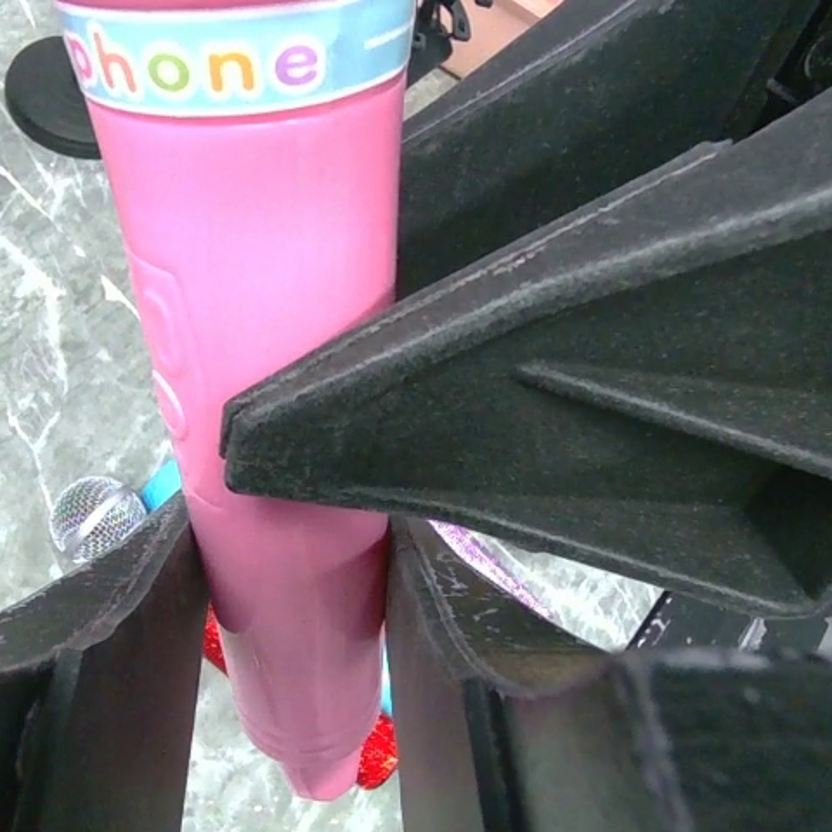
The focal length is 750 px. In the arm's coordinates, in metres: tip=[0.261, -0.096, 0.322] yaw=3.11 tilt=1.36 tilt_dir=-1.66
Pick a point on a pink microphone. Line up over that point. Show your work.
Pink microphone: at (245, 91)
Going straight down, the gripper lands at: (302, 508)
Gap right in the image ≈ -0.028 m
Gap up in the image ≈ 0.004 m
Image right, in the arm's axes = (cos(yaw), sin(yaw)) = (cos(3.11), sin(3.11)) = (-1.000, 0.032)
Image up, in the arm's axes = (-sin(yaw), cos(yaw)) = (-0.032, -1.000)
Move = gap right × image right + gap up × image up = -0.028 × (-1.000, 0.032) + 0.004 × (-0.032, -1.000) = (0.028, -0.005) m
New position = tip + move = (0.261, -0.096) + (0.028, -0.005) = (0.289, -0.101) m
Length of the move = √(0.028² + (-0.005)²) = 0.028 m
Already lined up (within 0.02 m)? 0.028 ≥ 0.02, so no
